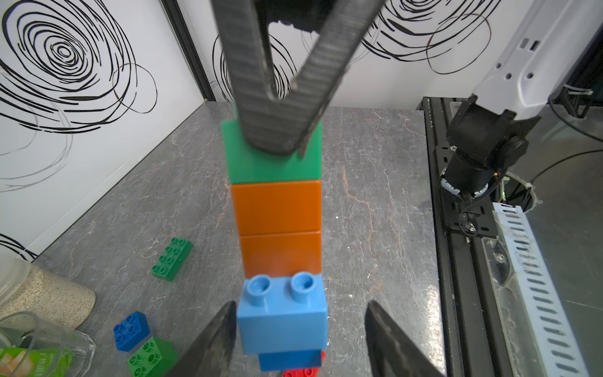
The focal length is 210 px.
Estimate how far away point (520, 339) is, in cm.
24.1
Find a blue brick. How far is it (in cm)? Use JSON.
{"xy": [281, 314], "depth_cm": 7.3}
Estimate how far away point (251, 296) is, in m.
0.075
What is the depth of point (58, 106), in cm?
45.1
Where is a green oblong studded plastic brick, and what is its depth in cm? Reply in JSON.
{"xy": [170, 261], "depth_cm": 34.4}
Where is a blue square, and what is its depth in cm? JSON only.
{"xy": [298, 359], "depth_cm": 8.6}
